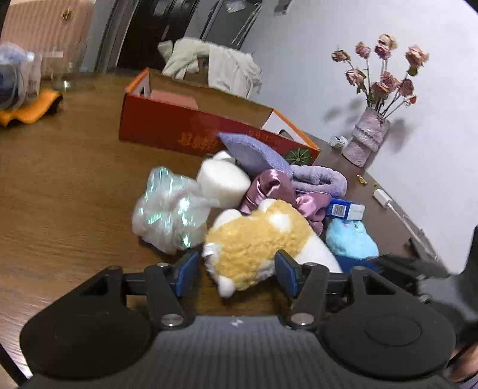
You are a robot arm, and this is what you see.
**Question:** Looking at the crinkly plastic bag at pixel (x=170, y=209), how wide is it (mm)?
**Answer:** It's about 54 mm across.

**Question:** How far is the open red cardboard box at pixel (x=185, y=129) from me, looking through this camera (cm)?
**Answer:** I'd say 29 cm.

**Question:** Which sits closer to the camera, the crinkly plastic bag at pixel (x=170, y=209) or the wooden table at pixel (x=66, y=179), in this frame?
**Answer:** The crinkly plastic bag is closest.

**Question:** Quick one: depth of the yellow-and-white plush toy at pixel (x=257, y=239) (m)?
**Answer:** Around 0.16 m.

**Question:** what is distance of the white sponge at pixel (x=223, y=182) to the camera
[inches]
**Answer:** The depth is 9 in.

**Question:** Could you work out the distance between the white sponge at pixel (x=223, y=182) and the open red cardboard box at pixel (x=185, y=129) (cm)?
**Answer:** approx 11 cm

